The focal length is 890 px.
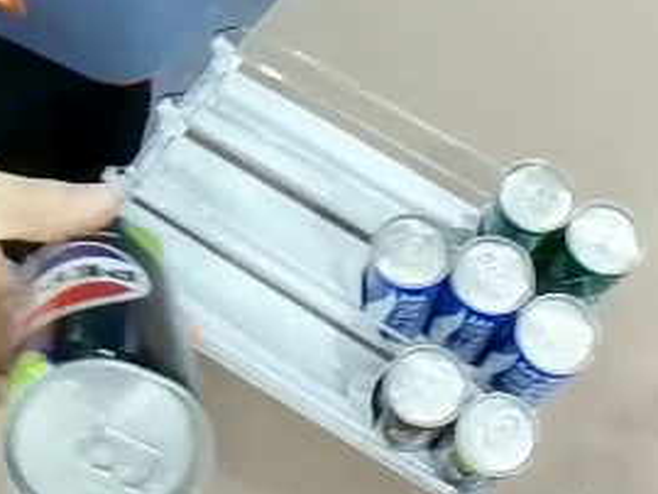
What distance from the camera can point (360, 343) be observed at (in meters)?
0.66

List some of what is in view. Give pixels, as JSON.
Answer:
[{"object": "held can", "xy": [106, 407]}]

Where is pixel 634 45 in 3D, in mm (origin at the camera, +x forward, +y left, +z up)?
(775, -286, 189)

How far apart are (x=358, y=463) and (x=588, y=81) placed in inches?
15.48

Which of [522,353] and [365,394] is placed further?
[365,394]

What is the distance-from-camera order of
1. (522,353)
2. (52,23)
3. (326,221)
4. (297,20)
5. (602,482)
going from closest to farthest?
(52,23)
(522,353)
(602,482)
(326,221)
(297,20)

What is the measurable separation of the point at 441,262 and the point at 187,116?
0.935 ft

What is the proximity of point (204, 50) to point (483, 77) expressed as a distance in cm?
119.4

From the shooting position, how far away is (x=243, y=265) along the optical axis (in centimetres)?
68.5

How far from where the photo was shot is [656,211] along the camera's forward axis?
71.6 cm

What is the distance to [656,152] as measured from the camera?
73.7 centimetres

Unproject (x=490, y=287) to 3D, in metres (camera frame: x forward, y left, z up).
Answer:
(0.538, -0.100, -0.025)

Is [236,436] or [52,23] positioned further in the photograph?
[236,436]

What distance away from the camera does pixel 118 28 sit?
1.327 ft

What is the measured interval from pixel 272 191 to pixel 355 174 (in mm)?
69

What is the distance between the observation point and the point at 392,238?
1.810 ft

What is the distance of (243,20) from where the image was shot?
6.131ft

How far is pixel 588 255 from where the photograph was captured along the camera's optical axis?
0.55m
